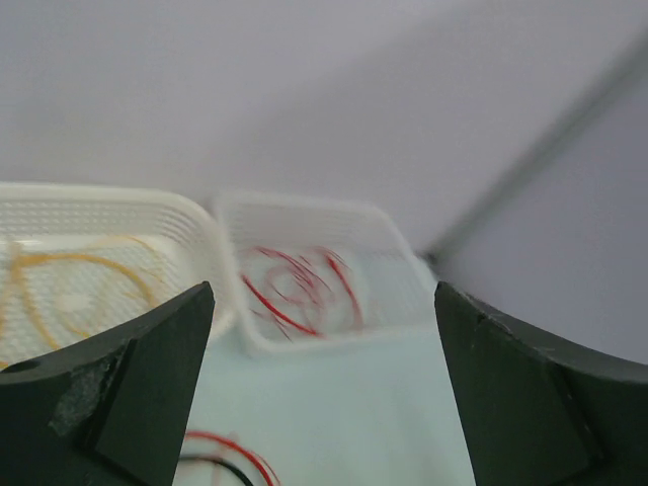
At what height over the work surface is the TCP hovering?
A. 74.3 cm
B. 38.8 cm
B
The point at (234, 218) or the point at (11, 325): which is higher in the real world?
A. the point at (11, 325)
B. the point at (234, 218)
B
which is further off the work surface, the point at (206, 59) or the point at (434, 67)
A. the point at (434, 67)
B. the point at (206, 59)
A
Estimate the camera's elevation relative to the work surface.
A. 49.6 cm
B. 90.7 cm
A
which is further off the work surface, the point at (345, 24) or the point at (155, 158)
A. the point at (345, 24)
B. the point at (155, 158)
A
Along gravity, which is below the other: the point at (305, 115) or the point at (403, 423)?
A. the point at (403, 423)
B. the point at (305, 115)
A
